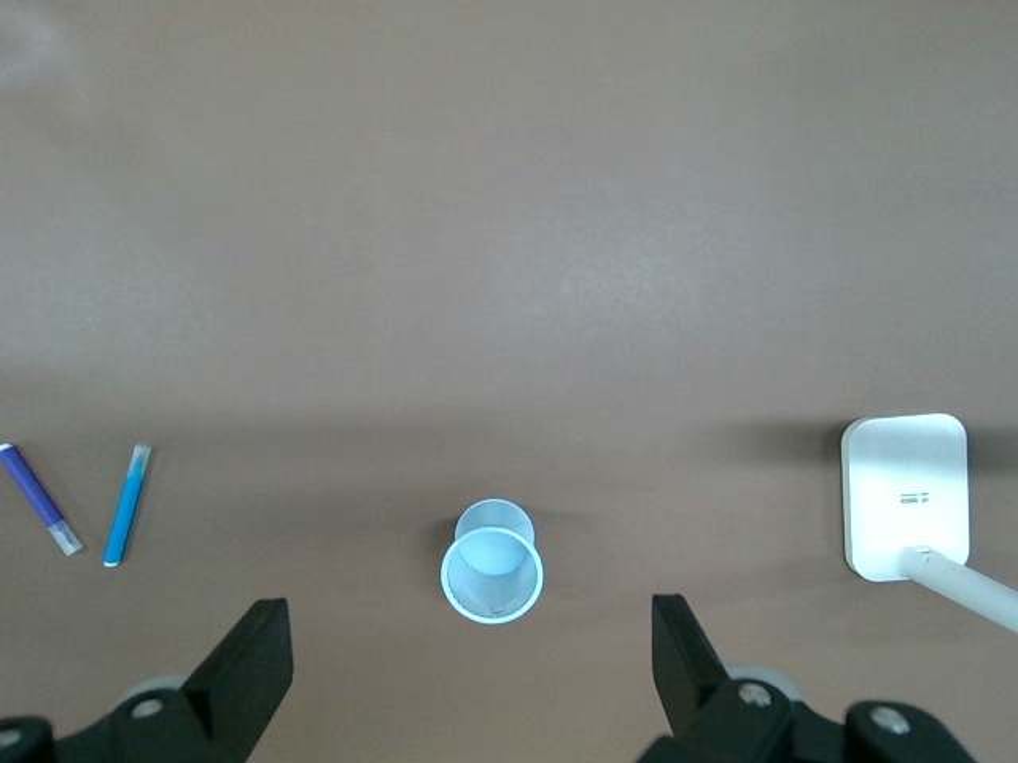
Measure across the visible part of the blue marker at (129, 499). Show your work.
Physical size ≈ 13.3 cm
Opposite edges: (111, 566), (144, 445)
Apparent size = √((144 - 111)² + (566 - 445)²) = 125 px
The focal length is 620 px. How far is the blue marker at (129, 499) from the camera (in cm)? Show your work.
Depth = focal length · physical size / apparent size = 620 · 13.3 / 125 = 66.0 cm
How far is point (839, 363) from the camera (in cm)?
62.2
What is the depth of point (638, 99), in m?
0.60
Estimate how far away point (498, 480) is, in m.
0.64
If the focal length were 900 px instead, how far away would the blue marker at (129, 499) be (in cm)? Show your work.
Depth = focal length · physical size / apparent size = 900 · 13.3 / 125 = 95.8 cm
